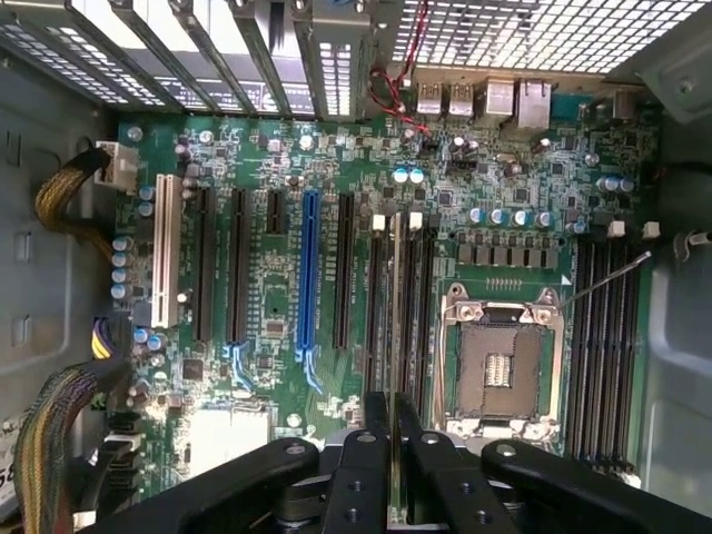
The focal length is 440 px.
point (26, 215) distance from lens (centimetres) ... 20
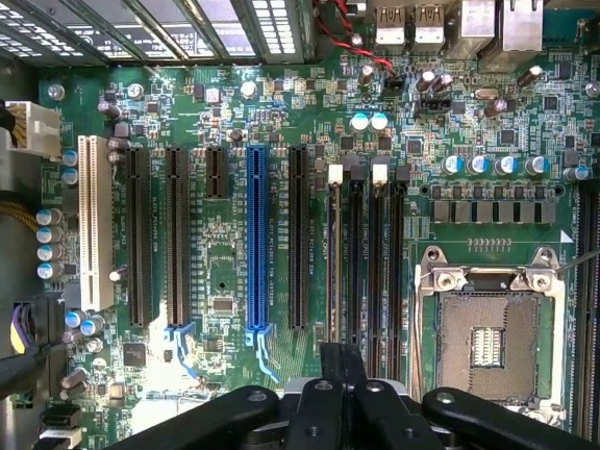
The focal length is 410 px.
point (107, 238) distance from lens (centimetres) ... 21
